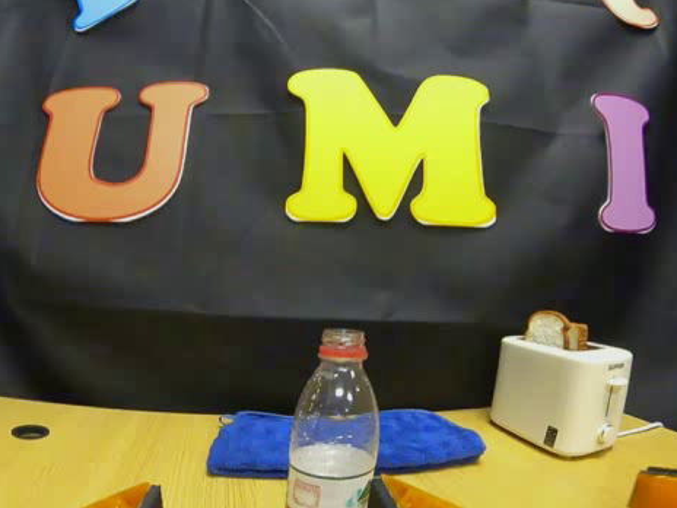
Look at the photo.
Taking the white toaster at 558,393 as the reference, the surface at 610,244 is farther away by 20.1 cm.
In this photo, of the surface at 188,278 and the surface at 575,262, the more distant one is the surface at 575,262.
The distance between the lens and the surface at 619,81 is 75.4 cm.
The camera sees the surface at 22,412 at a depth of 50.7 cm.
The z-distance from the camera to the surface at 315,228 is 67.6 cm.
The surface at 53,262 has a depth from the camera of 59.2 cm.
